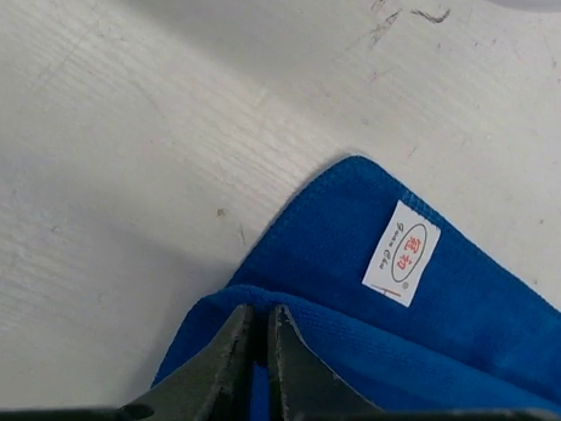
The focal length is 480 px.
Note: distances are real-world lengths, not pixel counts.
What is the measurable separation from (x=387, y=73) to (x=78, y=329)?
0.481ft

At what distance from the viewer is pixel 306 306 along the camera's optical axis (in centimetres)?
17.8

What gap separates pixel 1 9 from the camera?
0.148 m

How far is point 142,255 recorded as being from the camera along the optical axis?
0.548 feet

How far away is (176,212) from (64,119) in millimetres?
47

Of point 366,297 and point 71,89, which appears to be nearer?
point 71,89

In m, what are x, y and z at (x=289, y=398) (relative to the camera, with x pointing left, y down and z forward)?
(-0.002, 0.032, 0.078)

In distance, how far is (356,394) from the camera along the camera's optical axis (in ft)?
0.257

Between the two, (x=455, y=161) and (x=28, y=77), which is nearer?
(x=28, y=77)

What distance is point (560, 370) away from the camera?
21.9 centimetres

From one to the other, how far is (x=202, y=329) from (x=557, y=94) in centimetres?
17.7

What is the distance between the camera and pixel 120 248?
0.540 feet

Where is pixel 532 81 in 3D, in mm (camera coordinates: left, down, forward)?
(-105, -54, 197)

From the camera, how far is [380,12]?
0.177m

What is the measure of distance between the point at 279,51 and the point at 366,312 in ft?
0.344

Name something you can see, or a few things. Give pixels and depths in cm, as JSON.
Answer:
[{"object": "blue towel", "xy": [476, 328], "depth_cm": 20.3}]

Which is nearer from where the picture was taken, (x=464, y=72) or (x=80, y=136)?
(x=80, y=136)

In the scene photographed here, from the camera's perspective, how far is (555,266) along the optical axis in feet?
0.697
